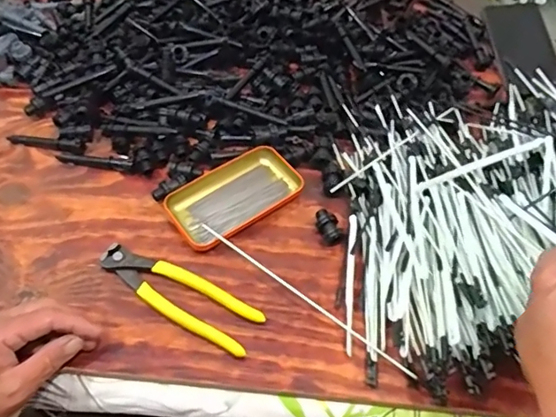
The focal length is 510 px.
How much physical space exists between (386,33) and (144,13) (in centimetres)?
36.7

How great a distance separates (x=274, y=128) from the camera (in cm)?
59.5

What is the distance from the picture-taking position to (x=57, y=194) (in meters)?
0.559

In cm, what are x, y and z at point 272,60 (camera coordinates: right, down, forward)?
(-0.8, -20.4, 69.6)

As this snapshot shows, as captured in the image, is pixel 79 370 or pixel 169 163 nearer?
pixel 79 370

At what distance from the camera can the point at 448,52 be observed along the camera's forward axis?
696 mm

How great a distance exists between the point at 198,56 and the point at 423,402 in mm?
497

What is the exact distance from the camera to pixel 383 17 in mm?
823

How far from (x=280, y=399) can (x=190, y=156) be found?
0.913 ft

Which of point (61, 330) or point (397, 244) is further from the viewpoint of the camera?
point (397, 244)

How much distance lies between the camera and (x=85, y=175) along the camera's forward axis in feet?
1.902

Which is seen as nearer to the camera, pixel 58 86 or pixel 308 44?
pixel 58 86

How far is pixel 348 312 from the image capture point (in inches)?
19.20

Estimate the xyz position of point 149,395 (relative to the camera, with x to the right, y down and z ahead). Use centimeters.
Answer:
(-11.5, 16.7, 45.6)

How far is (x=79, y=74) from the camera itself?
0.651 meters

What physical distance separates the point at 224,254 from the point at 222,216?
0.050 meters

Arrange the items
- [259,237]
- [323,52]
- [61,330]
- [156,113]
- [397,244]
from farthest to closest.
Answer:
[323,52] → [156,113] → [259,237] → [397,244] → [61,330]

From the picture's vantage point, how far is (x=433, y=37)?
2.369 ft

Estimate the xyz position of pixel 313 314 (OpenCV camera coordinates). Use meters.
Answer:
(0.033, 0.100, 0.491)

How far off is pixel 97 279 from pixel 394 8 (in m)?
0.630

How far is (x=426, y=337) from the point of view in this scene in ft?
1.485

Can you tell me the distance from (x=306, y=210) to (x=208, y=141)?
0.473 feet

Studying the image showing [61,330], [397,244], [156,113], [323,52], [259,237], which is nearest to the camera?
[61,330]
